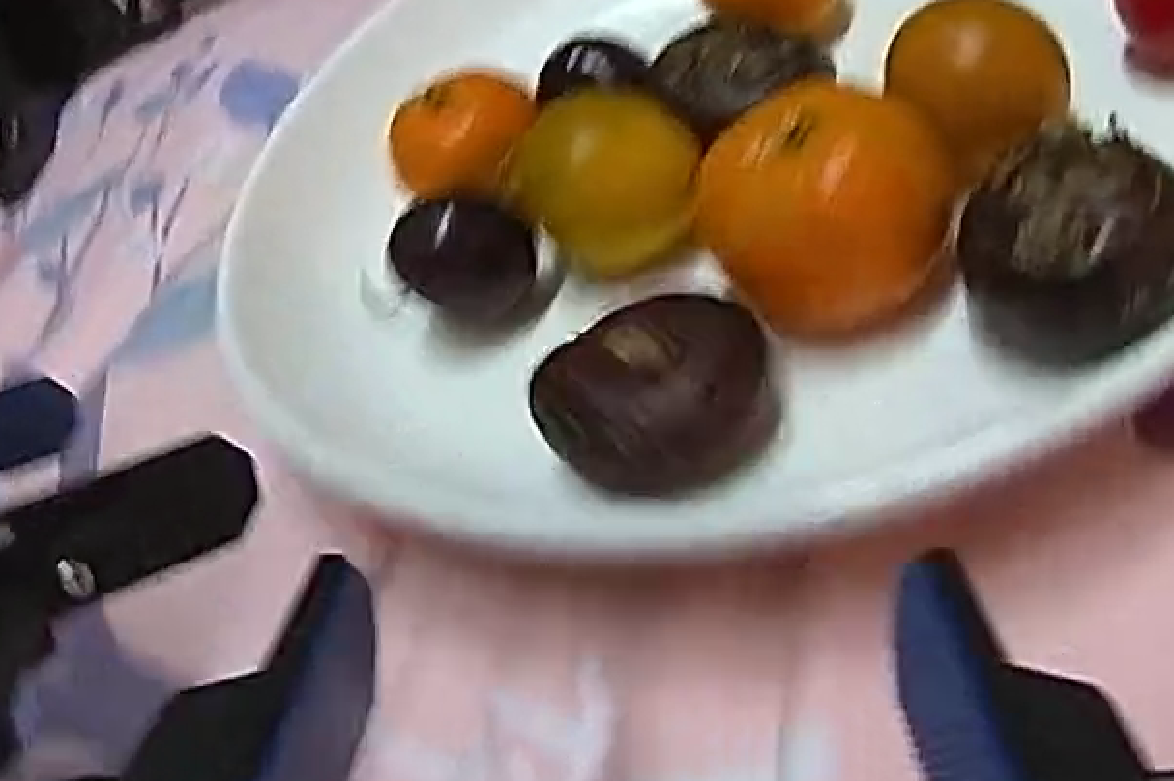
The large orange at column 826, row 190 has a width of 4.4cm.
